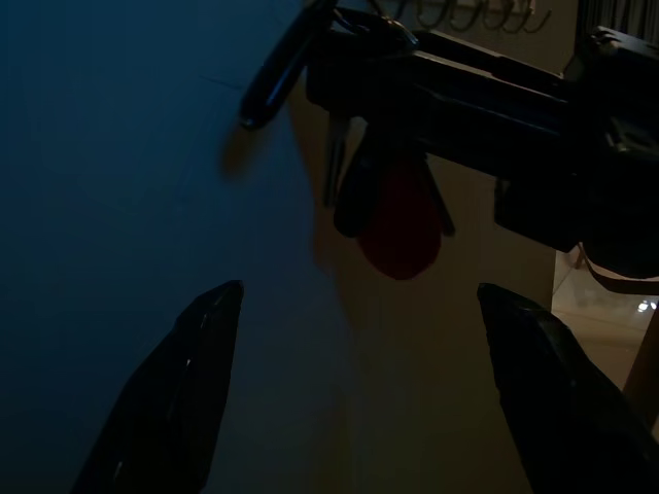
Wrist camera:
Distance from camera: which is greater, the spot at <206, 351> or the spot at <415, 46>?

the spot at <415, 46>

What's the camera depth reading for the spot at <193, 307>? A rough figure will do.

approx. 9 centimetres

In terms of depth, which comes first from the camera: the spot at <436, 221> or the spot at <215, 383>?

the spot at <215, 383>

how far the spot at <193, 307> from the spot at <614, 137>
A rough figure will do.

approx. 12 centimetres

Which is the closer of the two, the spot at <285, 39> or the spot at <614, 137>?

the spot at <614, 137>

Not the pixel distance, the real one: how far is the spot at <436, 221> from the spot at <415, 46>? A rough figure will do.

approx. 6 centimetres

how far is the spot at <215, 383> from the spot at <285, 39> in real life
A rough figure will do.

approx. 11 centimetres

